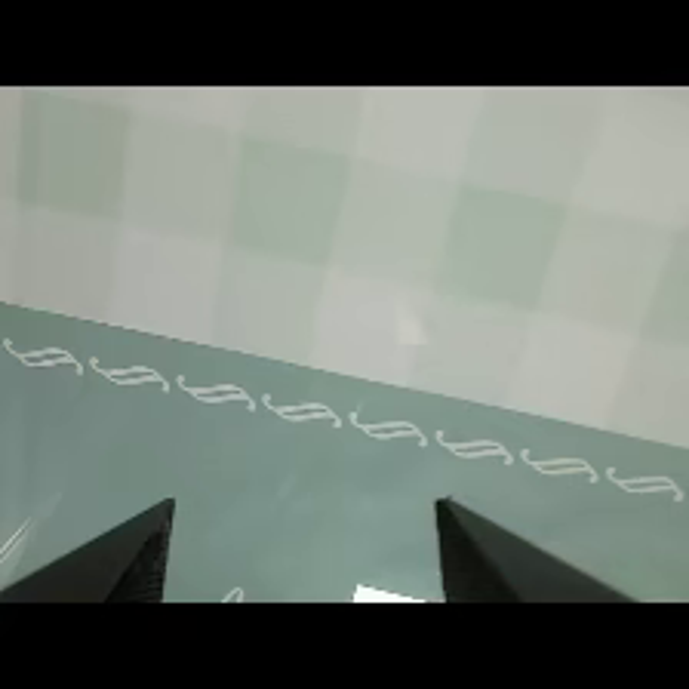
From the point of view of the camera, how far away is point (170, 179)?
261mm

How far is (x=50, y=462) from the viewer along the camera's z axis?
30.7 centimetres

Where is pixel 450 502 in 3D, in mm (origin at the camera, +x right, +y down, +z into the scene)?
(41, 32, 189)

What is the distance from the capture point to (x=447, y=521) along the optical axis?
185 millimetres

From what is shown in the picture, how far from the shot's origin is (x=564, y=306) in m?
0.270

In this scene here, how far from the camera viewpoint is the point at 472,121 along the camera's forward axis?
247 millimetres

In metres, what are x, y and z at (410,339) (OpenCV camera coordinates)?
(0.044, -0.017, 0.279)

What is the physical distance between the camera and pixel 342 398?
29.0 centimetres

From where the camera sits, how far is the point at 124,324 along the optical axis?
28.3 cm

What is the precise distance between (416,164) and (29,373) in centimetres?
17.6

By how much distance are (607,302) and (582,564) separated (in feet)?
0.393

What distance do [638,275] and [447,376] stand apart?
0.260ft

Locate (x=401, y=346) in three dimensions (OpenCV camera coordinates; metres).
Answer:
(0.041, -0.015, 0.280)

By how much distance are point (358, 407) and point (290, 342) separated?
1.54 inches

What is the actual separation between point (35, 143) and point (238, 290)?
3.58 inches

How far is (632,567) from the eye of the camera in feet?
1.027

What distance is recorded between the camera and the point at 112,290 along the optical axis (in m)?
0.278

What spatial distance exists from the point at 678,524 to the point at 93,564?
0.260m
